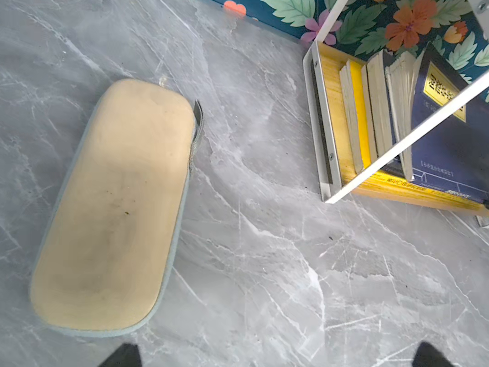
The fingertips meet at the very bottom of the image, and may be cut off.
Compute the distance along the gripper's forward axis from the finger tips to the navy book at (x=459, y=159). Report lengths in centimetres.
25.1 centimeters
fingertips to the pale yellow label at (x=440, y=90) under 20 centimeters? Answer yes or no.
no
From fingertips to the beige oblong case at (x=106, y=256), what's the distance? Report lengths in centimetres.
13.5 centimeters
Whether the navy book at (x=459, y=159) is to the gripper's right. Answer yes or no.
yes
